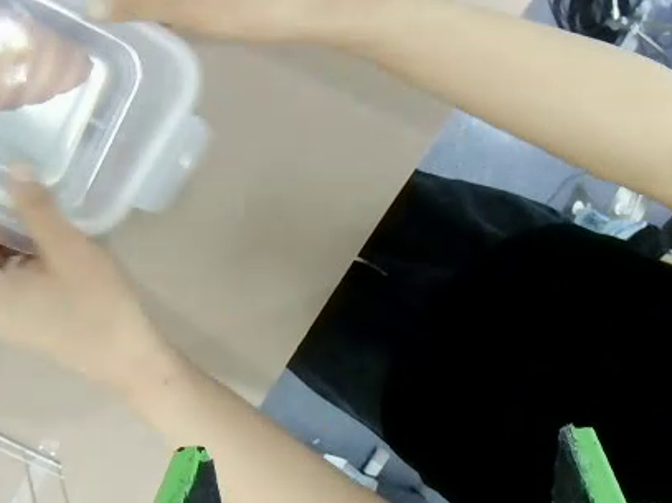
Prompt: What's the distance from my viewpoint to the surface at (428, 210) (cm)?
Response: Its depth is about 68.1 cm.

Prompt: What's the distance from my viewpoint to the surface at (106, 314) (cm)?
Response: Its depth is about 30.7 cm.

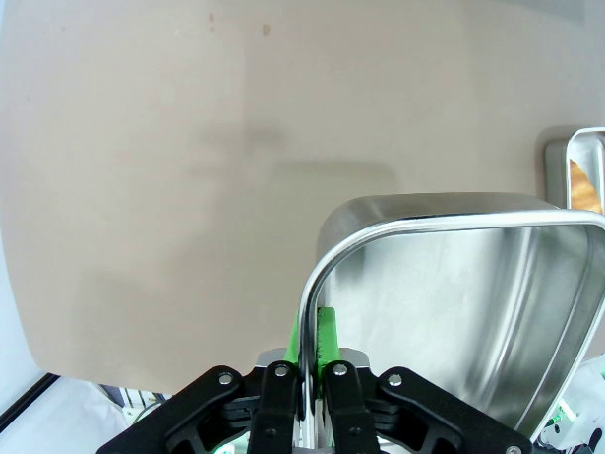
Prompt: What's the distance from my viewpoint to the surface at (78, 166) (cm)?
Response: Its depth is about 33.8 cm.

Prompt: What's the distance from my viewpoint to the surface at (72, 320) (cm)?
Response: Its depth is about 37.6 cm.

